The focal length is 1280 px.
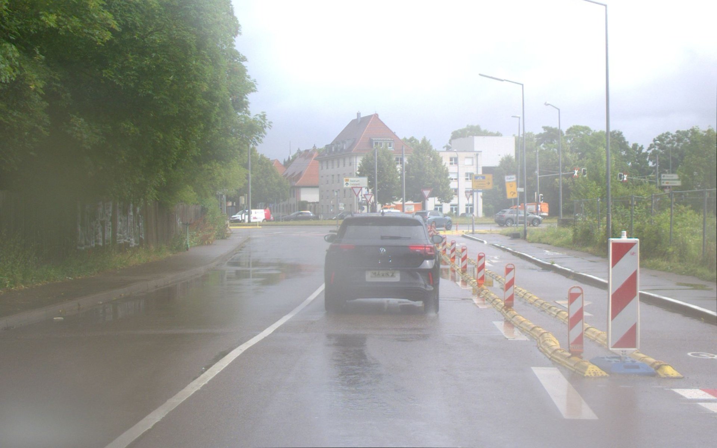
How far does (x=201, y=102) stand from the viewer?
100 ft

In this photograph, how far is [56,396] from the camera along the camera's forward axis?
432 inches

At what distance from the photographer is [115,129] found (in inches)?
1098

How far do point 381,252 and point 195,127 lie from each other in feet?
47.4

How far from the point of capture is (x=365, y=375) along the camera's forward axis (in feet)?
61.1

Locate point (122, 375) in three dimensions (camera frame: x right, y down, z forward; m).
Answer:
(-2.18, 1.44, 11.91)

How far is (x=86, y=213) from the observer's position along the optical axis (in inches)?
1270

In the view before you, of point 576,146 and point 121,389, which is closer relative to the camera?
point 121,389

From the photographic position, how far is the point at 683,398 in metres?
11.0

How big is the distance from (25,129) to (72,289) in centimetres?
437

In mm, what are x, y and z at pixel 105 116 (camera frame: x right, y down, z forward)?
(-5517, -2253, 28154)

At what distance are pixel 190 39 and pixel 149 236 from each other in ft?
49.7

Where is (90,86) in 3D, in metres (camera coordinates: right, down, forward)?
(-6.06, -3.00, 29.19)

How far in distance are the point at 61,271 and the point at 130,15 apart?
5729mm

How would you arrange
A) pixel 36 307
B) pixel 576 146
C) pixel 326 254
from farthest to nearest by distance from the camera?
1. pixel 36 307
2. pixel 326 254
3. pixel 576 146

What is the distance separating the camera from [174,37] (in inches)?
1153

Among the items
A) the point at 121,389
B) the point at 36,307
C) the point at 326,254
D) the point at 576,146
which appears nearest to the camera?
the point at 121,389

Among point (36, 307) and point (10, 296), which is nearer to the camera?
point (36, 307)

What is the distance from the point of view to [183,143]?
3168 centimetres

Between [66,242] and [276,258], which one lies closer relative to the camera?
[276,258]

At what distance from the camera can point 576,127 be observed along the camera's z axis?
1219cm

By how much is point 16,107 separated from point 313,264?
23.8ft

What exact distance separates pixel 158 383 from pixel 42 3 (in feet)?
40.0
